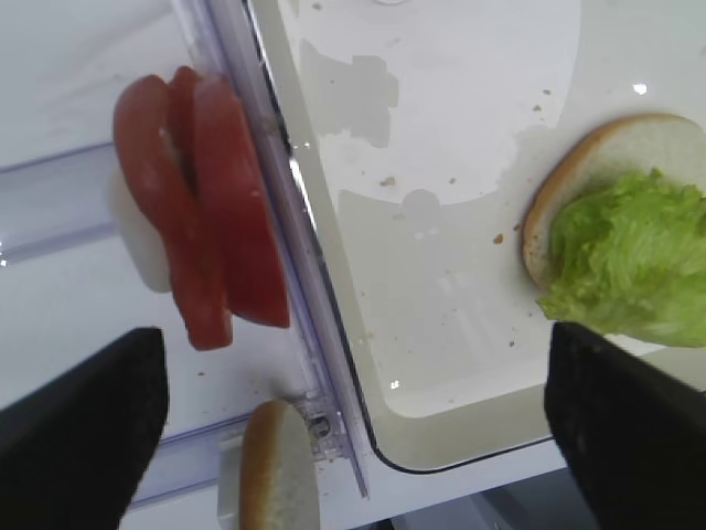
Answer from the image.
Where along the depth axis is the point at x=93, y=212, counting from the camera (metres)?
Around 0.201 m

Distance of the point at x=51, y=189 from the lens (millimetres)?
Around 195 mm

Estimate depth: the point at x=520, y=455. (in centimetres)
Around 29.2 cm

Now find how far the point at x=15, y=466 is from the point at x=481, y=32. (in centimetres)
Around 18.3 cm

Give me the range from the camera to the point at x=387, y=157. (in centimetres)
Around 20.7 cm

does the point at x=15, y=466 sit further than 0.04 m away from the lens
Yes

